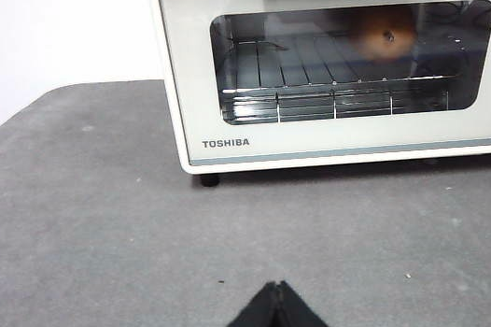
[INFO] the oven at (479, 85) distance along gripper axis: 26.9 cm.
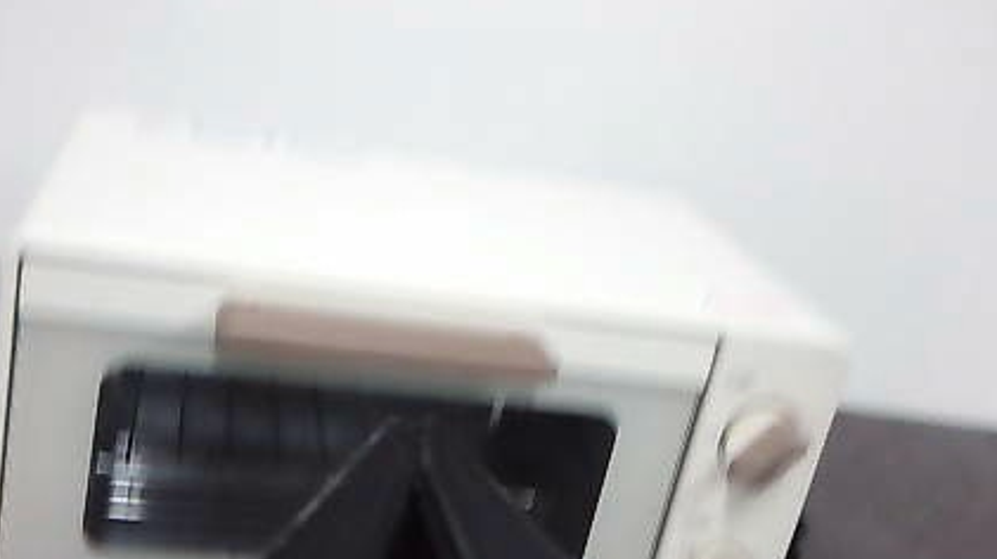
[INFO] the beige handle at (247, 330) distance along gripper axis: 27.1 cm.
